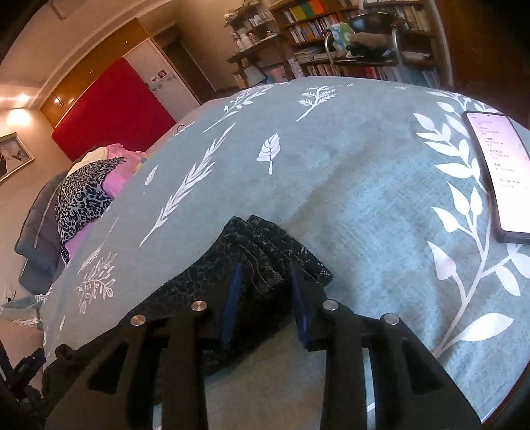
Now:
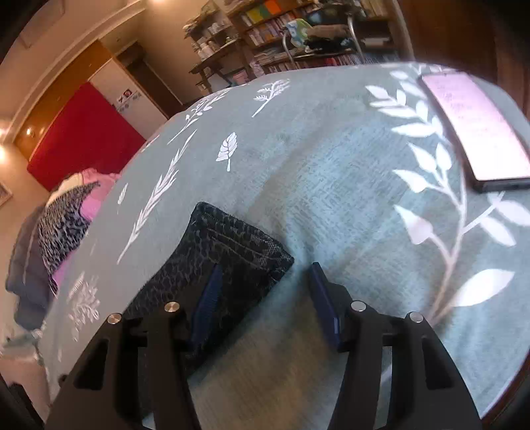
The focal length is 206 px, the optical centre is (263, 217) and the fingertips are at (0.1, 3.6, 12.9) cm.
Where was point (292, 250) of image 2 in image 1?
[333, 266]
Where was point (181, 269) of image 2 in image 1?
[207, 276]
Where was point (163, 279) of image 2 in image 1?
[186, 282]
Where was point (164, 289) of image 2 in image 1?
[187, 292]
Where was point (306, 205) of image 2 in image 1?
[352, 227]
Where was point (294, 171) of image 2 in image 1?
[341, 190]
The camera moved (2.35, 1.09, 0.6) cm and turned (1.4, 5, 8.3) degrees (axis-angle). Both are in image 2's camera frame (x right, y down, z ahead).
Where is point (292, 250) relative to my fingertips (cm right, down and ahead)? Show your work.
Same point in image 1: (333, 266)
Lens distortion: too large to triangulate
Depth ≈ 13.8 cm
Right of the camera = (x − centre x) × depth ÷ focal length = (292 − 263) × 13.8 ÷ 206 = 1.9 cm
Down from the camera = (y − centre y) × depth ÷ focal length = (250 − 217) × 13.8 ÷ 206 = 2.2 cm
Offset = (right, down, depth) − fingertips = (1.9, 2.2, 13.8) − (0.1, 3.6, 12.9) = (1.8, -1.4, 0.9) cm
Between the fingers? maybe
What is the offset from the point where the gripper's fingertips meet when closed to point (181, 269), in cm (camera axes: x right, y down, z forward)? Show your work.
Same point in image 1: (207, 276)
Lens distortion: too large to triangulate
Depth ≈ 16.3 cm
Right of the camera ≈ -7.1 cm
Down from the camera ≈ 4.5 cm
Offset = (right, down, depth) − fingertips = (-7.1, 4.5, 16.3) − (0.1, 3.6, 12.9) = (-7.2, 0.9, 3.4) cm
Between the fingers? no
